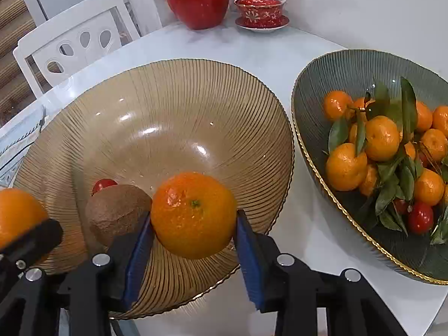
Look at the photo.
Input: Suppose the lidded red cup is pushed on its right side, camera view. Does it slide toward the kiwi?
Output: yes
Input: With a gradient filter shading the upper part of the frame, which of the tangerine at (194, 214) or the lidded red cup receives heavier shading?
Output: the lidded red cup
Input: Would the lidded red cup fit inside a box that only just holds the tangerine at (194, 214)?
Output: no
Input: Suppose the kiwi got nudged directly toward the lidded red cup. Would it move to the left or right in the image?
Output: right
Input: After exchanging the positions of the kiwi and the tangerine at (194, 214), would the camera see the tangerine at (194, 214) as the more distant of the two?
Output: yes
Input: Scanning the photo bottom row first and moving up, which gets encountered later, the lidded red cup or the tangerine at (194, 214)?
Output: the lidded red cup
